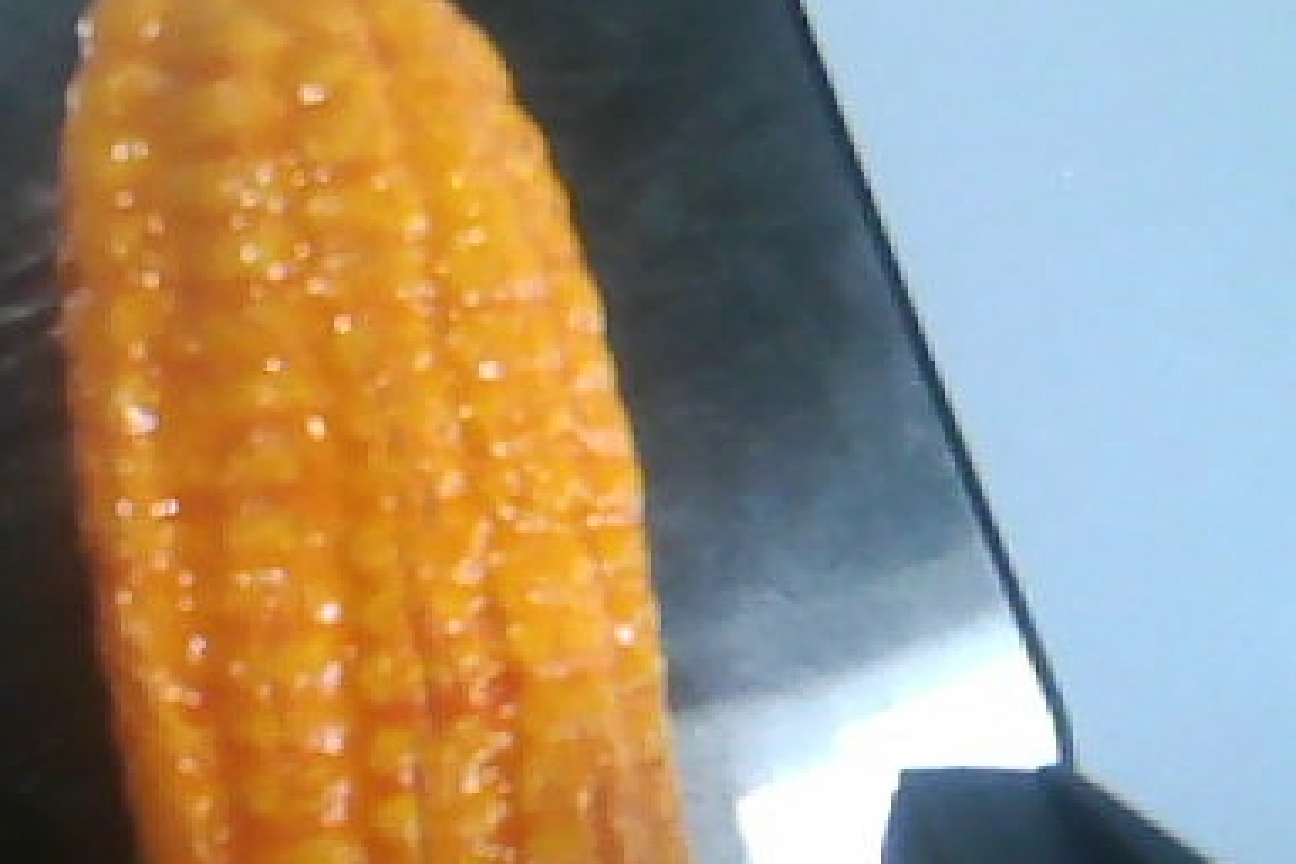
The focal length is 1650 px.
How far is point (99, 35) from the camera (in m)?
0.113
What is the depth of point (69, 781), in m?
0.132
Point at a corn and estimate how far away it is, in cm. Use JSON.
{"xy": [359, 480], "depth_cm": 10.2}
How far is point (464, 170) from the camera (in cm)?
10.9
